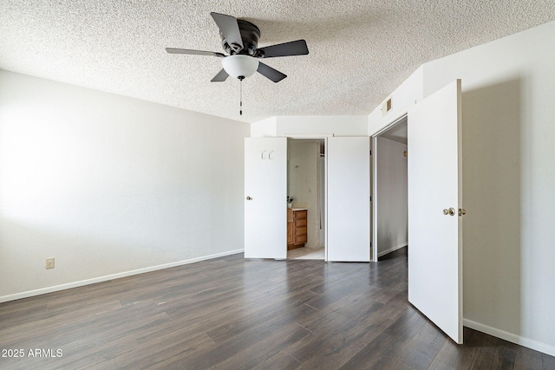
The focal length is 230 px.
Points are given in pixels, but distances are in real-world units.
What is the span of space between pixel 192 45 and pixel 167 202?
89.8 inches

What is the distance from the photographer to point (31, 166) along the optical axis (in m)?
2.53

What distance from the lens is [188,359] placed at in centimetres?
158

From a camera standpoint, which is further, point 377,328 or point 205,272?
point 205,272

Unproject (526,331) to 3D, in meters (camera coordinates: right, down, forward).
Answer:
(1.79, 1.05, 1.69)

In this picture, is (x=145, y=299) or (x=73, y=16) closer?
(x=73, y=16)

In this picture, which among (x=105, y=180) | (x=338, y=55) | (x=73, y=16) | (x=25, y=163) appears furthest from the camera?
(x=105, y=180)

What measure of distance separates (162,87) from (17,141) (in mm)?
1569

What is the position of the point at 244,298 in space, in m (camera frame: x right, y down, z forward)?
(-0.34, 1.19, 2.45)

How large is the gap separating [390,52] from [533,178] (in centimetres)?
144

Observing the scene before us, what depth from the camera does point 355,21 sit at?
166 cm

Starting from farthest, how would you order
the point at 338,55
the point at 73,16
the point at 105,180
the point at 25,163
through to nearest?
the point at 105,180 → the point at 25,163 → the point at 338,55 → the point at 73,16

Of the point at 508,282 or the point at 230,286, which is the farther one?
the point at 230,286

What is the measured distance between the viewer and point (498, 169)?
1.82 m

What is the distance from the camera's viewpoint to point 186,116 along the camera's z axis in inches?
144

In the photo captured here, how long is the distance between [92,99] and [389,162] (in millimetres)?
4582

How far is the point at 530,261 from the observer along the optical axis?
1675 millimetres

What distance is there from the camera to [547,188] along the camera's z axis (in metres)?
1.61

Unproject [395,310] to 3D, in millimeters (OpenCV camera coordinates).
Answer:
(1098, 1175, 2193)

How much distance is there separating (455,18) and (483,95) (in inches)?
26.0

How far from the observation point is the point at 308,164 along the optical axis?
4.74m

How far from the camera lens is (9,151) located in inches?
95.6

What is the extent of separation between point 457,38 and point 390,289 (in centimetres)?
248
